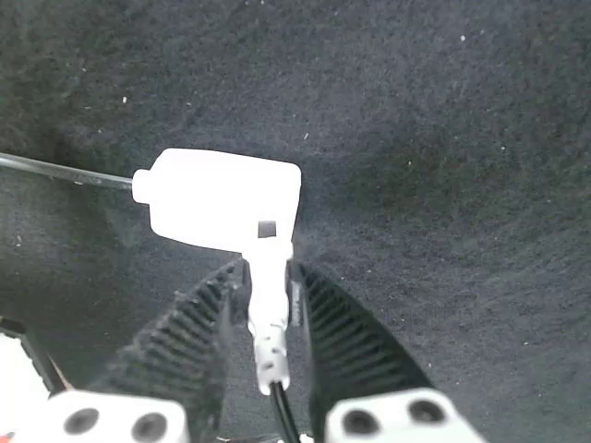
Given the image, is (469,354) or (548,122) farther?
(469,354)

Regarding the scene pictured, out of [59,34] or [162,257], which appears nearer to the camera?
[59,34]

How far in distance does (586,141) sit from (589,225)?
0.120 ft

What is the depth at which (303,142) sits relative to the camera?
0.142 meters

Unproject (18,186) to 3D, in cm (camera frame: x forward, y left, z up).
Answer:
(15.6, 10.1, 1.0)

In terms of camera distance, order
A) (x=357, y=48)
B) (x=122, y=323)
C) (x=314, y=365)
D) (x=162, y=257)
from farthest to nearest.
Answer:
(x=122, y=323) → (x=162, y=257) → (x=357, y=48) → (x=314, y=365)

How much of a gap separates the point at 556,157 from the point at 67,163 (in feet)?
0.554

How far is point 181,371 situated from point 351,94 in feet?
0.305

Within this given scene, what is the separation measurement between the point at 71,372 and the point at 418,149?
207 mm

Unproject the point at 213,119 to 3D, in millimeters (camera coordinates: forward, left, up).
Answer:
(138, 25, 31)

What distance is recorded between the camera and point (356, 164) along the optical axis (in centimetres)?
14.6

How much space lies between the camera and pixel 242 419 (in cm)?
24.5

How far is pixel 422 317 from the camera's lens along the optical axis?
188mm

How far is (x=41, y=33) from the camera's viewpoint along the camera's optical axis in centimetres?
12.4

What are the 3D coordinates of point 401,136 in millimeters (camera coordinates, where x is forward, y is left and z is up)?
(139, -37, 26)

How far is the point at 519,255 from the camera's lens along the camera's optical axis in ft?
0.543

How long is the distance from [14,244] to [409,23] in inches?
6.68

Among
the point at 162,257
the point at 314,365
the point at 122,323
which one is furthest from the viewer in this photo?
the point at 122,323

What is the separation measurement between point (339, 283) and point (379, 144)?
2.59 inches

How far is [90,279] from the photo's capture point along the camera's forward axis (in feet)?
0.598

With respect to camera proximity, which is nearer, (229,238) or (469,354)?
(229,238)

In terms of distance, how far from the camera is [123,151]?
0.480ft

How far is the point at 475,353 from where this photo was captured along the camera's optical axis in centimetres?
20.1
